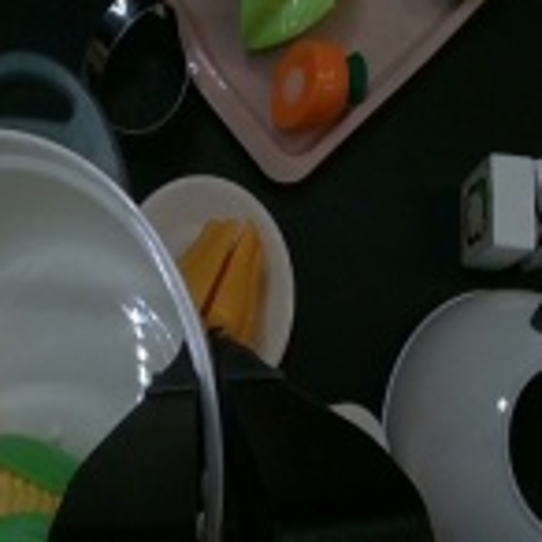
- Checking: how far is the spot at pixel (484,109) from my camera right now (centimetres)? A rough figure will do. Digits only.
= 35
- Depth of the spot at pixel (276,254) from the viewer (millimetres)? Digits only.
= 298
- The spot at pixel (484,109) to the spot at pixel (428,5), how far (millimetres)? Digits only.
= 55
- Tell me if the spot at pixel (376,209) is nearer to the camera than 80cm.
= Yes
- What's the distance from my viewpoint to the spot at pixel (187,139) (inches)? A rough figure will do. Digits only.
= 13
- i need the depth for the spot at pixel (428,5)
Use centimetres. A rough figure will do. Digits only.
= 35
